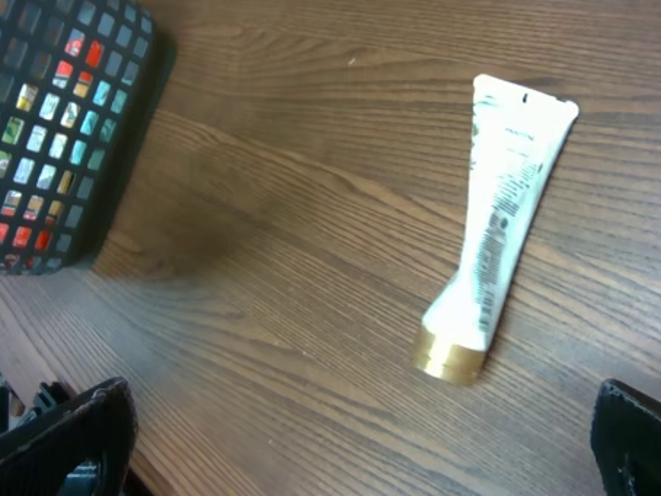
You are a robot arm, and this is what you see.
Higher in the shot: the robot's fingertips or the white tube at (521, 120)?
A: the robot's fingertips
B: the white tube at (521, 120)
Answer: B: the white tube at (521, 120)
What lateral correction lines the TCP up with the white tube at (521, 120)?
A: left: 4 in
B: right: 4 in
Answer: B: right: 4 in
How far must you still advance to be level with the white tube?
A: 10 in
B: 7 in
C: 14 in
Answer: A: 10 in
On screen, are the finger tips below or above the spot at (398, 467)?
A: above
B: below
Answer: A: above
